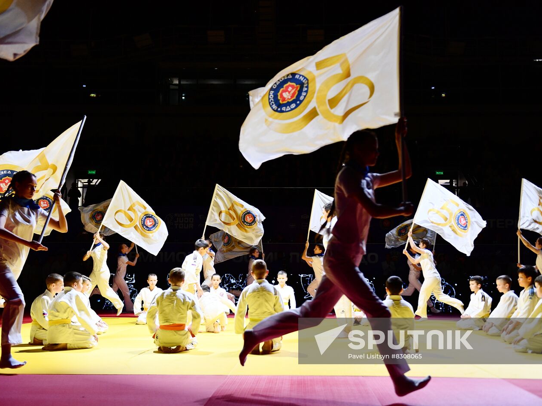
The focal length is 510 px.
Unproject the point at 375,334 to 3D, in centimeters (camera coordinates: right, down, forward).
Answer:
(75, 94, 364)

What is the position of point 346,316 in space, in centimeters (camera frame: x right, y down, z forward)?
(129, 193, 862)

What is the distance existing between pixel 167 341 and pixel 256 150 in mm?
3060

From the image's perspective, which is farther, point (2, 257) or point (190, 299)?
point (190, 299)

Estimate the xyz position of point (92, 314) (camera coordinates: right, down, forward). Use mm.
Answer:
(-2553, 1598, 7260)

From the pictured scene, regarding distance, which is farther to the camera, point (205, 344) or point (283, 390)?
point (205, 344)

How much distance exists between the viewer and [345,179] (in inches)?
147

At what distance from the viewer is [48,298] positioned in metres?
7.68

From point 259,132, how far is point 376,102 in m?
1.23

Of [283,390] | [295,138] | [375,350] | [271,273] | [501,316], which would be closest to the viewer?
[283,390]

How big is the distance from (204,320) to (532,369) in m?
5.72

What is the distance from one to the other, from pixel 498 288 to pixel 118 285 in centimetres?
933

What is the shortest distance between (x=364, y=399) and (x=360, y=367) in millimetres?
1524

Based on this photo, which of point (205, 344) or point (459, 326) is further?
point (459, 326)

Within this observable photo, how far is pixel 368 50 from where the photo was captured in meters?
4.59

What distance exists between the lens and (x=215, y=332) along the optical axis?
9.29 metres

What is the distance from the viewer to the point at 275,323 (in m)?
3.84

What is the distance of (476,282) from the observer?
32.7 ft

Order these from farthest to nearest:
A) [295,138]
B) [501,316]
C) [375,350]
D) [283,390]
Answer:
[501,316] → [375,350] → [295,138] → [283,390]

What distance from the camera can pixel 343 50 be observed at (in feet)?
15.6

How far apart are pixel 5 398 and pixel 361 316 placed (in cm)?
744

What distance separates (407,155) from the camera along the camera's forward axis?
4.03 m

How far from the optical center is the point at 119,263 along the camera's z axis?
13.4 meters
